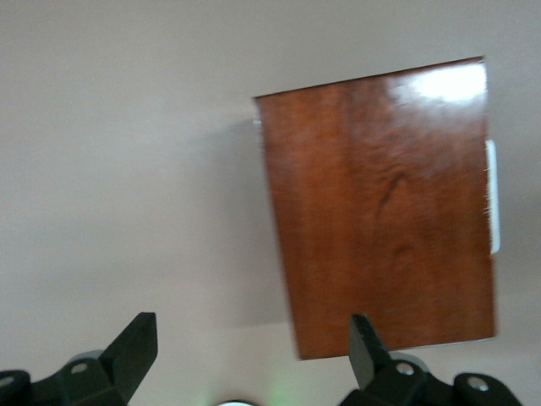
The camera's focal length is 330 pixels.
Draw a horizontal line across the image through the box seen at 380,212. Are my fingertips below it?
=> Yes.
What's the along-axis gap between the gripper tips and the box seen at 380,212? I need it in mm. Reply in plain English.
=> About 232 mm along the axis.
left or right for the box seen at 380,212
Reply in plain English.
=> Right.
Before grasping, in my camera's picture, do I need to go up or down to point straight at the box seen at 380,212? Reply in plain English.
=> Looks like up.
